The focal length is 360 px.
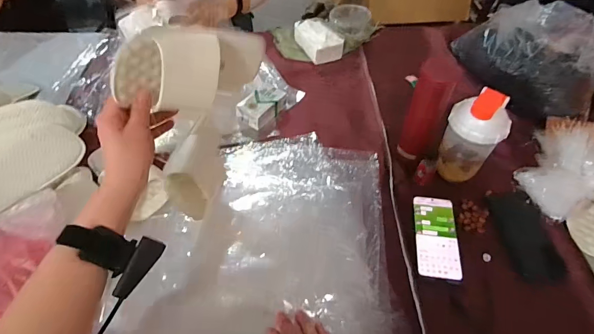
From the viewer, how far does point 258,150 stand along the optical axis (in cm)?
76.3

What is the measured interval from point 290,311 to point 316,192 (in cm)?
22.2

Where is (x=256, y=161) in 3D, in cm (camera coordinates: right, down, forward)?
(-8.4, -1.1, 73.3)

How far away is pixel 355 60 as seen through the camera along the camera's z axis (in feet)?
3.32

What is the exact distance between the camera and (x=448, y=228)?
650 millimetres

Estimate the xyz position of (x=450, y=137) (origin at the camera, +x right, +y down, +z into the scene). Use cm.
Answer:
(29.6, -5.7, 68.8)

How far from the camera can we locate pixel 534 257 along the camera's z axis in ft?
2.00

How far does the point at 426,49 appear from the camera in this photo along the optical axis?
1022 millimetres

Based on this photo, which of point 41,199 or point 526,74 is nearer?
point 41,199

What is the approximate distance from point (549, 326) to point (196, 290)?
1.800ft

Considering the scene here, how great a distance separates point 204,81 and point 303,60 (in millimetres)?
620

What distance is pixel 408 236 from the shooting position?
641 millimetres

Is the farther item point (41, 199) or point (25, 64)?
point (25, 64)

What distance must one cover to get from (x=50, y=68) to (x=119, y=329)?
0.84 metres

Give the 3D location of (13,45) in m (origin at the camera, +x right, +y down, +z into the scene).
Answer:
(-0.837, -0.359, 1.050)

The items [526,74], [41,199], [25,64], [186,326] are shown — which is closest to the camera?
[41,199]

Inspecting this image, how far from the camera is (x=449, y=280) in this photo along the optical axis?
0.59 metres

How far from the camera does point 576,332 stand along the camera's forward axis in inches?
20.76

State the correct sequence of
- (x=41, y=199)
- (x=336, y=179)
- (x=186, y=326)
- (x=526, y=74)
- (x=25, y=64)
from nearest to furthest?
(x=41, y=199) → (x=186, y=326) → (x=336, y=179) → (x=526, y=74) → (x=25, y=64)

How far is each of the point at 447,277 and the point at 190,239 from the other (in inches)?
16.95

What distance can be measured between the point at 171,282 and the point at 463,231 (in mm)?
522

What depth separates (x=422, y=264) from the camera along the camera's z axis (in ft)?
2.00

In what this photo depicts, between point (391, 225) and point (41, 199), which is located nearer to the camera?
point (41, 199)
